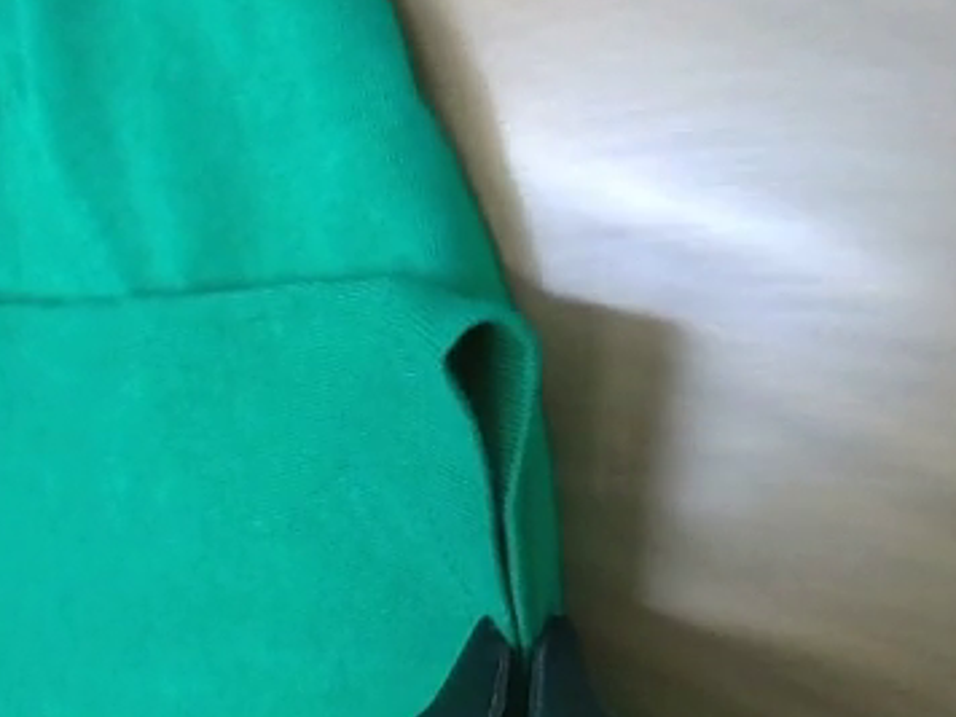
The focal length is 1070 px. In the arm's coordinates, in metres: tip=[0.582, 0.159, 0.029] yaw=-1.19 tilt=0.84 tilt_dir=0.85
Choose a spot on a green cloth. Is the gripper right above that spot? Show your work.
Green cloth: at (119, 508)
Spot straight below the gripper: (545, 635)
Gap right in the picture ≈ -0.086 m
Gap up in the picture ≈ 0.013 m
Picture right, in the arm's axes = (cos(yaw), sin(yaw)) = (cos(-1.19), sin(-1.19)) = (0.372, -0.928)
Picture up, in the arm's axes = (-sin(yaw), cos(yaw)) = (0.928, 0.372)
Move = gap right × picture right + gap up × picture up = -0.086 × (0.372, -0.928) + 0.013 × (0.928, 0.372) = (-0.020, 0.085) m
New position = tip + move = (0.582, 0.159) + (-0.020, 0.085) = (0.562, 0.244) m
Distance to move = √((-0.020)² + 0.085²) = 0.087 m
Lined up (within 0.02 m)? 0.087 ≥ 0.02, so no
